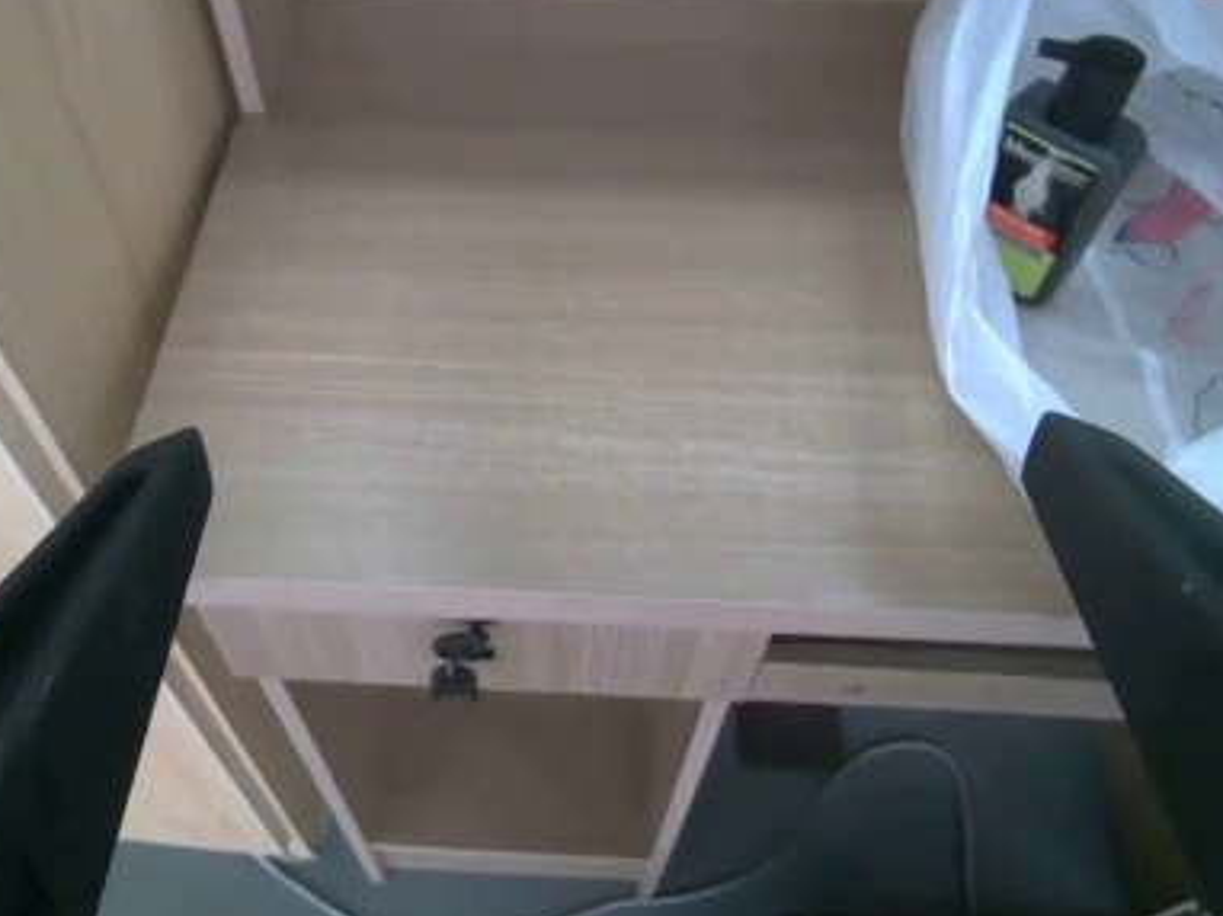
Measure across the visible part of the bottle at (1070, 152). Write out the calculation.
Physical span ≈ 13.5 cm
Opposite edges: (1039, 303), (1095, 37)
Span in the image = sqrt((1095 - 1039)^2 + (303 - 37)^2) = 272 px
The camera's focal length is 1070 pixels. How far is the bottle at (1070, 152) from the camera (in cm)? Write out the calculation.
Depth = focal length * physical span / span in the image = 1070 * 13.5 / 272 = 53.1 cm
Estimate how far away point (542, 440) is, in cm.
52.0
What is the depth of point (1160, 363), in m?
0.542
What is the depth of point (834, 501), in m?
0.502
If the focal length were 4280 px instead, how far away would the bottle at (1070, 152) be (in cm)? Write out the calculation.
Depth = focal length * physical span / span in the image = 4280 * 13.5 / 272 = 212.4 cm
